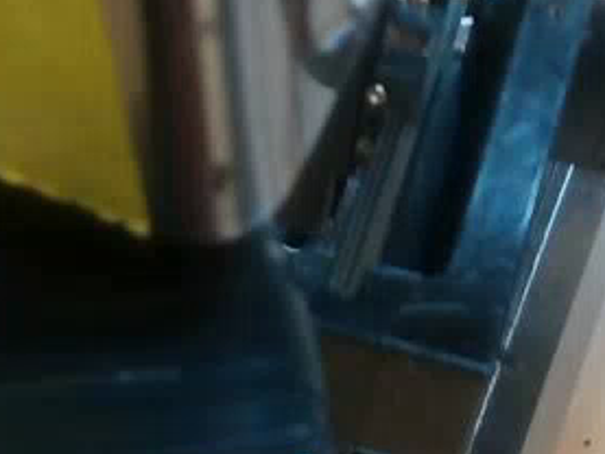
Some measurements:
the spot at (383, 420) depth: 13.4 centimeters
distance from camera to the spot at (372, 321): 12.7 centimeters
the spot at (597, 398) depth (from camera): 32.1 centimeters
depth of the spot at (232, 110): 7.2 centimeters
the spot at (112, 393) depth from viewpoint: 8.1 centimeters
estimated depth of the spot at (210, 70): 7.0 centimeters
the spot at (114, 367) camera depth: 8.2 centimeters
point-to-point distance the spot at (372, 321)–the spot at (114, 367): 4.9 centimeters
